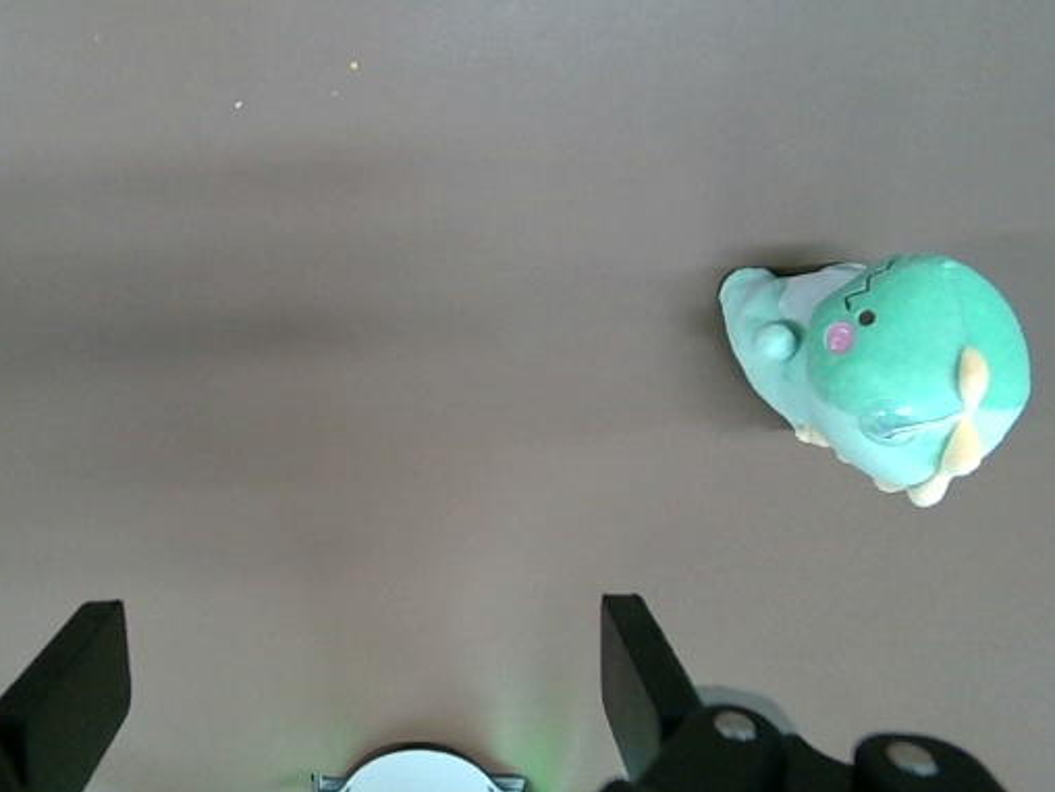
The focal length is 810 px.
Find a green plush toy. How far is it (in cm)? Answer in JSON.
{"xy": [891, 362], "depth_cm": 39.7}
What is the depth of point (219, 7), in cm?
50.9
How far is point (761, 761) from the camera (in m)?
0.097
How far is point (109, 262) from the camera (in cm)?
56.3
